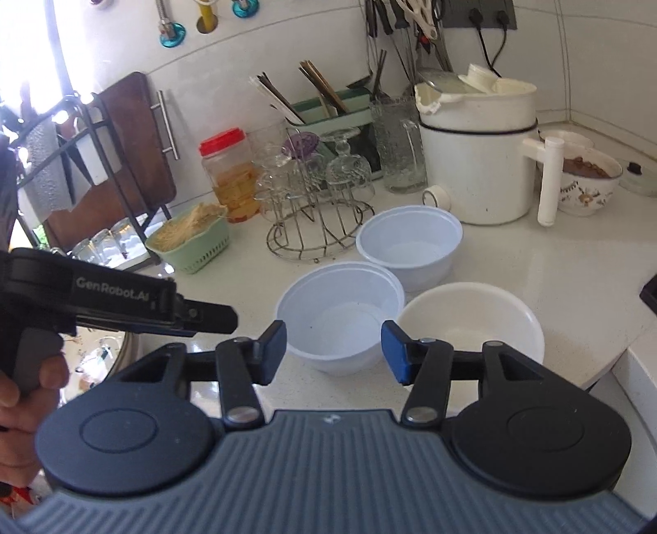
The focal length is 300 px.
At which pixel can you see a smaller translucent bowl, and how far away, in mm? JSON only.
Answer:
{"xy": [411, 247], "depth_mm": 372}

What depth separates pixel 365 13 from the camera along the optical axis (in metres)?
0.433

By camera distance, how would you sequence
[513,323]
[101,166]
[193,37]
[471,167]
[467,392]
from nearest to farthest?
1. [467,392]
2. [513,323]
3. [471,167]
4. [101,166]
5. [193,37]

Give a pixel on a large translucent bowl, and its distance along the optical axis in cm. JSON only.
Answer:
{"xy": [341, 312], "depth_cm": 31.3}

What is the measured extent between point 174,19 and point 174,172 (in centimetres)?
33.6

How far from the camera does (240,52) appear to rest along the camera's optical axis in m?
0.481

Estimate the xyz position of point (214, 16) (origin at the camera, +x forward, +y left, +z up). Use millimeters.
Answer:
(418, 226, 449)

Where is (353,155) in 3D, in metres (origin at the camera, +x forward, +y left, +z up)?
(0.431, -0.031, 0.139)

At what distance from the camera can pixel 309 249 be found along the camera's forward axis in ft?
1.330

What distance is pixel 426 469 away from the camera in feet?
0.128

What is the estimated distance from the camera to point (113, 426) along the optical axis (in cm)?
4.1

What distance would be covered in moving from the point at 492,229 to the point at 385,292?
0.190m

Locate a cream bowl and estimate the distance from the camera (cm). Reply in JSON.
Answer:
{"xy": [472, 325], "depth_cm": 23.2}

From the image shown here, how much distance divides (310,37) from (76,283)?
59.2 centimetres

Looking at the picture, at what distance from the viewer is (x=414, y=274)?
0.286m

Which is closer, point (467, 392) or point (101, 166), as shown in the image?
point (467, 392)

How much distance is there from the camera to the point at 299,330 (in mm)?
285

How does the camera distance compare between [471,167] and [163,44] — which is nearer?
[471,167]

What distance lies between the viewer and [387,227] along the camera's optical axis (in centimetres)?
36.7

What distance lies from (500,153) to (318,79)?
331 millimetres
